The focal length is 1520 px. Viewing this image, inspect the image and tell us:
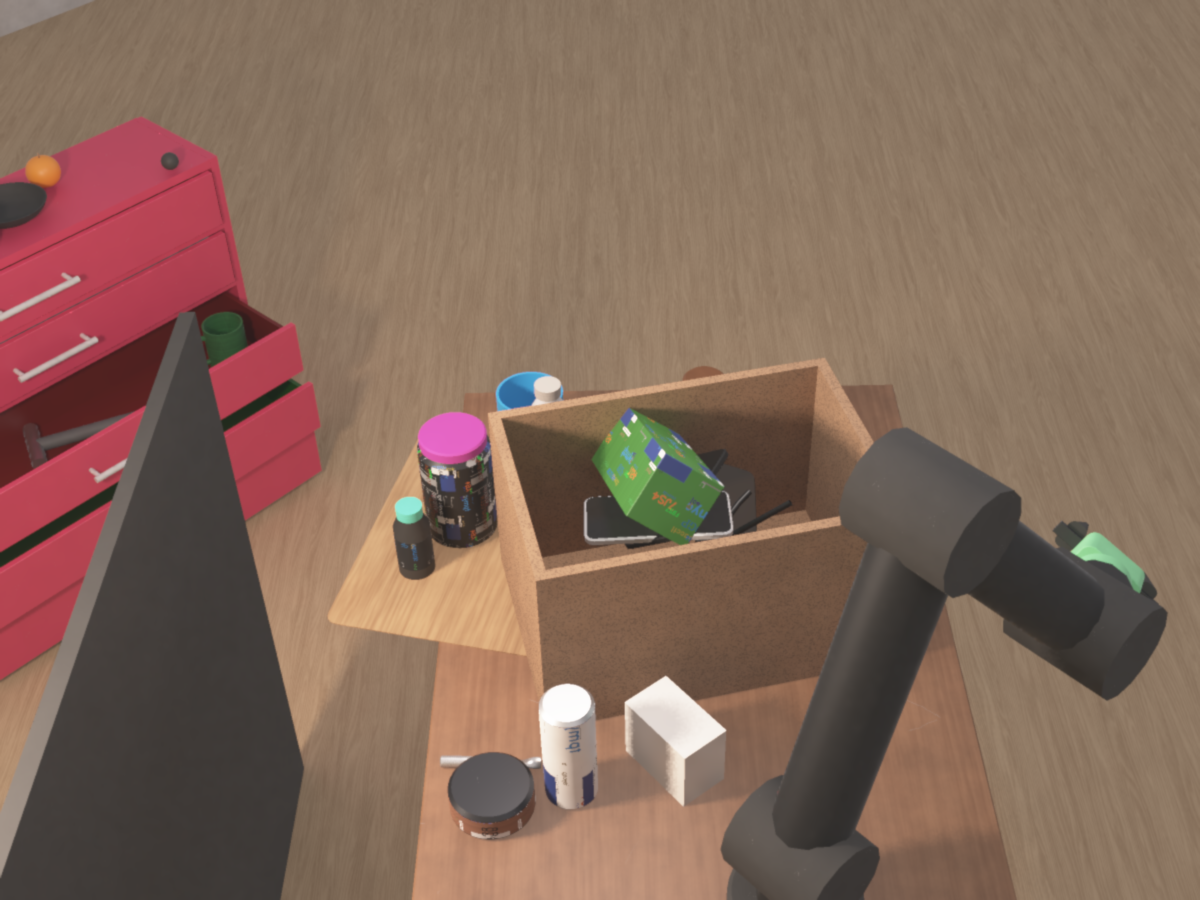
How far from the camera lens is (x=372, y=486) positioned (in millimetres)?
3086

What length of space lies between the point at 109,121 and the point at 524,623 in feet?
10.40

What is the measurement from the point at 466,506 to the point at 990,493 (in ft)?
2.47

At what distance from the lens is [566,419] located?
1647mm

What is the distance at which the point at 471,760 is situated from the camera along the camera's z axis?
4.959 ft

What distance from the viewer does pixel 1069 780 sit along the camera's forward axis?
249.4cm

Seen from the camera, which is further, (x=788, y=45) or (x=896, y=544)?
(x=788, y=45)

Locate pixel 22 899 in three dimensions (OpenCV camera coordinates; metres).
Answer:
(-0.514, 0.400, 1.355)

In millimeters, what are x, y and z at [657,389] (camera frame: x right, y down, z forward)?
(63, -66, 1656)

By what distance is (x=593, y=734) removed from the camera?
145.1 centimetres

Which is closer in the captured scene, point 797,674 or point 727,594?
point 727,594

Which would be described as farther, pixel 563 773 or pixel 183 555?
pixel 183 555

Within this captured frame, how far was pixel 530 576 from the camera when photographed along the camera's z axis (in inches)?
58.20

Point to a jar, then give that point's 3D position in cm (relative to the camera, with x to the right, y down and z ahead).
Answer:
(457, 479), at (-16.0, 3.3, 171.3)

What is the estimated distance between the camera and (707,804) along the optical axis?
1.51 meters

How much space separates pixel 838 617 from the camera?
157.4cm

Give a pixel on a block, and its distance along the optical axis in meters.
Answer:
(675, 740), 1.473 meters

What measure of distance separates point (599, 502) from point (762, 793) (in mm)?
403

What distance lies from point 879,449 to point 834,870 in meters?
0.37
